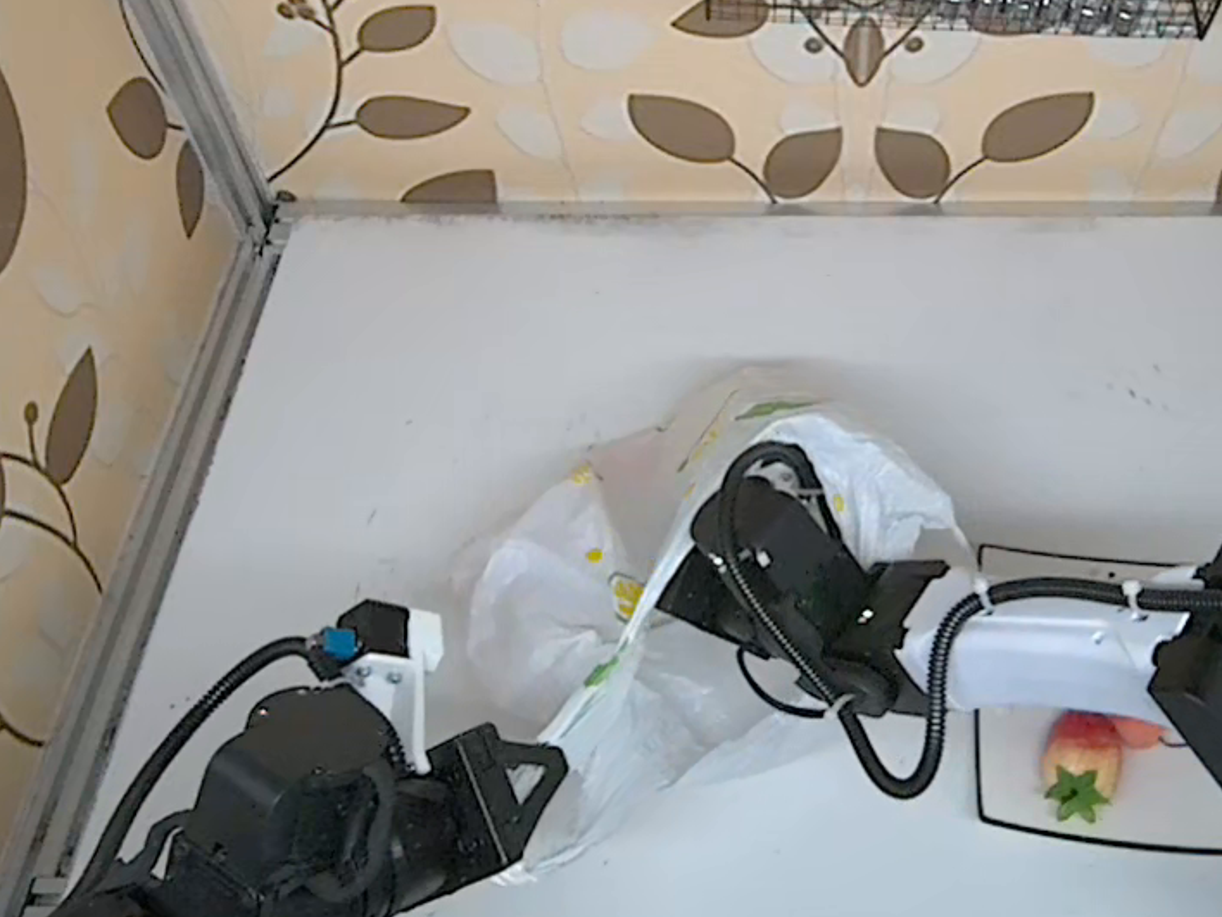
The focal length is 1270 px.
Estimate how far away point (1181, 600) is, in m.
0.56
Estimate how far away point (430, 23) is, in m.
1.10
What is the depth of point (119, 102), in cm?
105.1
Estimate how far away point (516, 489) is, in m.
0.89
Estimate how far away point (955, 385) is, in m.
1.10
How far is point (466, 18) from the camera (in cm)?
109.9
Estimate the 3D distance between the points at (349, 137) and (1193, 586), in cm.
92.6
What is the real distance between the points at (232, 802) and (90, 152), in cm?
70.1
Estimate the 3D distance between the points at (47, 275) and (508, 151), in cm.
41.8
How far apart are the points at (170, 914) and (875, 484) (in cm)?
44.0
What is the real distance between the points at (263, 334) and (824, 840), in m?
0.67
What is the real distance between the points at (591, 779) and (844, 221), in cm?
65.0
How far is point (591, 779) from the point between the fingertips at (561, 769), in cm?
4.8
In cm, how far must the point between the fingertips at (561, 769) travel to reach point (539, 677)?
10.1
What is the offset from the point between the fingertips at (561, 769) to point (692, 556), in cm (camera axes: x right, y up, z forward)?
6.9, 10.9, 4.6
